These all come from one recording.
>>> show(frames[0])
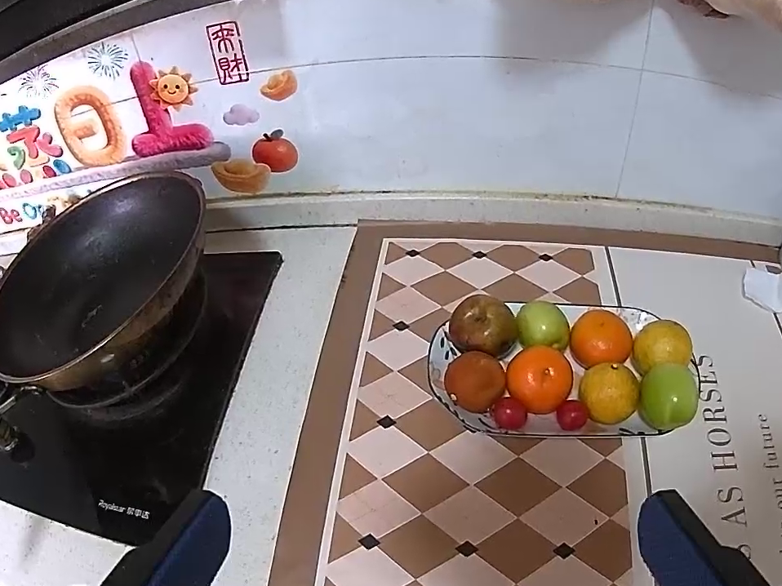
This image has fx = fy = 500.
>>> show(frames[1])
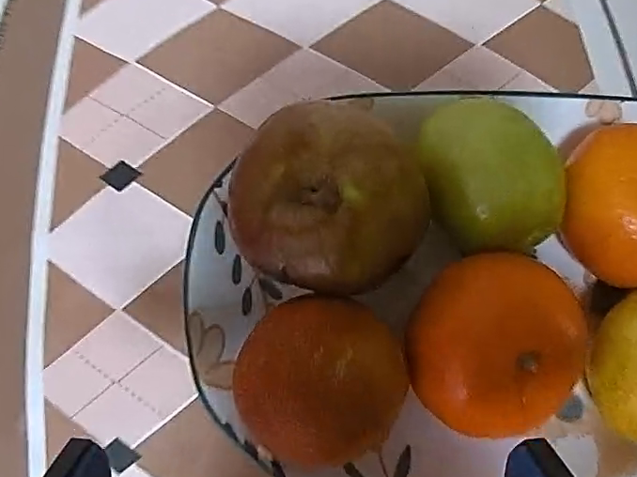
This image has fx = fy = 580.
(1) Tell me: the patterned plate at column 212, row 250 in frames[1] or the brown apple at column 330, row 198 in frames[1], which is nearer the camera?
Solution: the brown apple
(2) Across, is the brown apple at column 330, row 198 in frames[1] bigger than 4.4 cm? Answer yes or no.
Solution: yes
